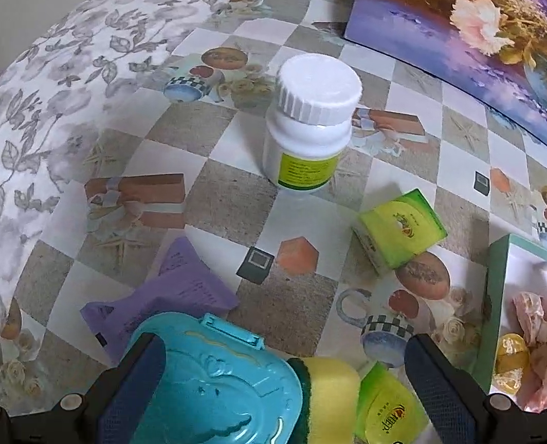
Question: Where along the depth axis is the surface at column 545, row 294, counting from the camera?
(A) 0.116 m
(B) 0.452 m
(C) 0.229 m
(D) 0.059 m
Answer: C

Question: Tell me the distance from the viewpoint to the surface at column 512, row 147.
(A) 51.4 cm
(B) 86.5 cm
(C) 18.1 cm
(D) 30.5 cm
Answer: D

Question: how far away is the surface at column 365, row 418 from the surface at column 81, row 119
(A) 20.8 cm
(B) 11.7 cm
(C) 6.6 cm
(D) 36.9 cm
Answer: D

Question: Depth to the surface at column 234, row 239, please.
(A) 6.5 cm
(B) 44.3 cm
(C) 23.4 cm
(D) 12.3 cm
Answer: C

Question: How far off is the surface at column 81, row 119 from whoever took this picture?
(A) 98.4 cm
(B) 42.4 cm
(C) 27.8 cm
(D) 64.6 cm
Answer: C

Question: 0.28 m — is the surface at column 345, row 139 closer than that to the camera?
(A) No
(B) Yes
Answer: B

